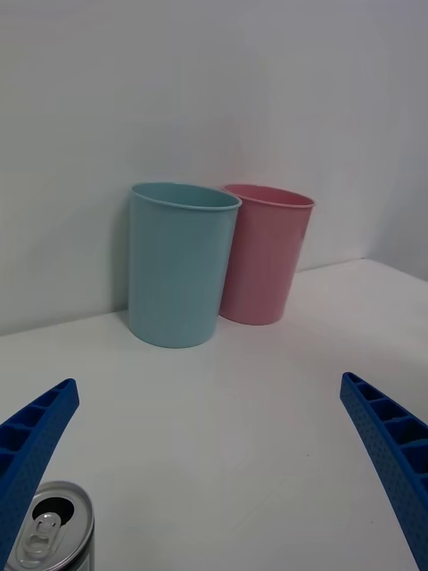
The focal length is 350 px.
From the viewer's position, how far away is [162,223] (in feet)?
1.505

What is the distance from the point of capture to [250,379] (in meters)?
0.495

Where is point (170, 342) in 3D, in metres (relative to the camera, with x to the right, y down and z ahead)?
(-0.064, 0.084, 0.537)

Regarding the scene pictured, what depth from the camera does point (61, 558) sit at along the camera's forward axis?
0.188m

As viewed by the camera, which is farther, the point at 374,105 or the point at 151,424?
the point at 374,105

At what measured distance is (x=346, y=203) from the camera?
875 mm

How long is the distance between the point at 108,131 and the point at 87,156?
4.5 cm

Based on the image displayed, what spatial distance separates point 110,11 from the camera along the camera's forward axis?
1.421 ft

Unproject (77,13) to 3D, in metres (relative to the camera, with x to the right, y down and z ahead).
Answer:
(-0.162, -0.327, 0.416)

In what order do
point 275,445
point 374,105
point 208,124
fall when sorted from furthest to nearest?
point 374,105, point 208,124, point 275,445

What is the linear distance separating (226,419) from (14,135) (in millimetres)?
432

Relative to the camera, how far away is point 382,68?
0.756 meters

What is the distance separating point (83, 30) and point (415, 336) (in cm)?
72.1

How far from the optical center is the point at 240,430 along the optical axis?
1.329 feet

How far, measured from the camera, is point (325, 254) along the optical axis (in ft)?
2.986

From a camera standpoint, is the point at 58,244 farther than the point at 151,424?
Yes

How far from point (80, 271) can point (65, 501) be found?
384 mm

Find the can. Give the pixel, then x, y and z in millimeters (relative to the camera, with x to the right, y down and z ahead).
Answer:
(55, 531), at (-90, 140, 199)
